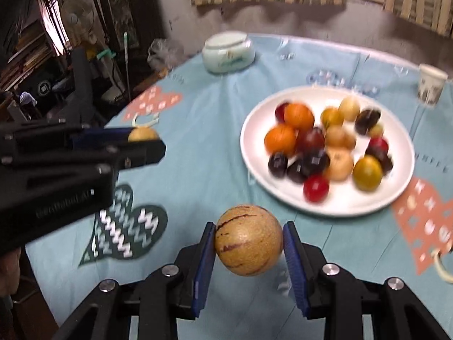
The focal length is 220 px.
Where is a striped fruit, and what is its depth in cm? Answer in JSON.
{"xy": [249, 233], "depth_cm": 10.5}
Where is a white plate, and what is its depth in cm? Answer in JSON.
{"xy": [345, 201], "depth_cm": 25.3}
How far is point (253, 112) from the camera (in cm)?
34.0
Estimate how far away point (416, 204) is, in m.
0.235
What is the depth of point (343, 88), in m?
0.421
